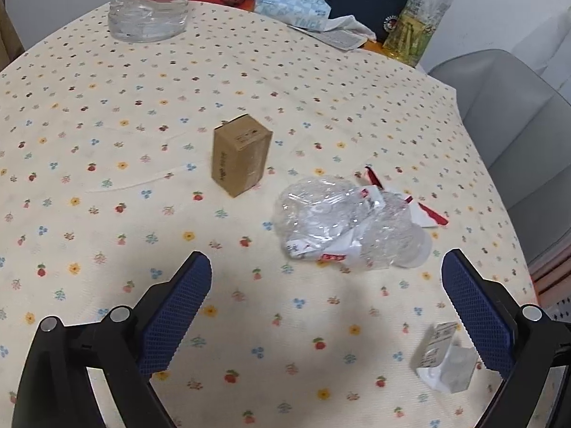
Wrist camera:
The photo shows the small white crumpled carton located at <444, 357>, relative to the small brown cardboard box located at <240, 161>, on the right.
Vertical direction in the photo, the small white crumpled carton located at <444, 357> to the small brown cardboard box located at <240, 161>: up.
